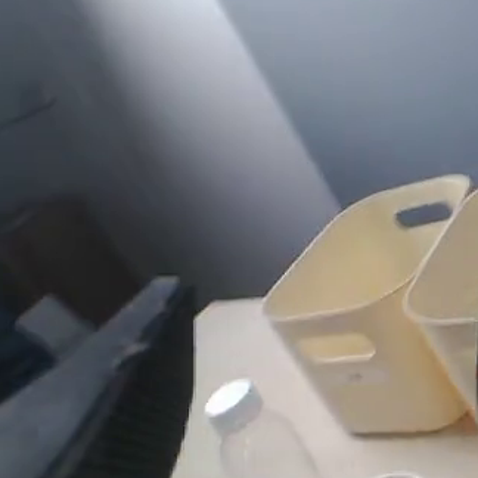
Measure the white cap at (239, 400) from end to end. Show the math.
Physical size ~ 3.8 cm
Edge pixels: (210, 421), (256, 390)
Apparent size = sqrt((256 - 210)**2 + (421 - 390)**2) = 55 px
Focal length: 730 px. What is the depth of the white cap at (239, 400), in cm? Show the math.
Depth = focal length * physical size / apparent size = 730 * 3.8 / 55 = 50.4 cm
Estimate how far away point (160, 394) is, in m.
0.10
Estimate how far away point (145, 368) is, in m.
0.09
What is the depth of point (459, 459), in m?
0.60
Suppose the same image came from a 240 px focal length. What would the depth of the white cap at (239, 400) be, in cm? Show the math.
Depth = focal length * physical size / apparent size = 240 * 3.8 / 55 = 16.6 cm
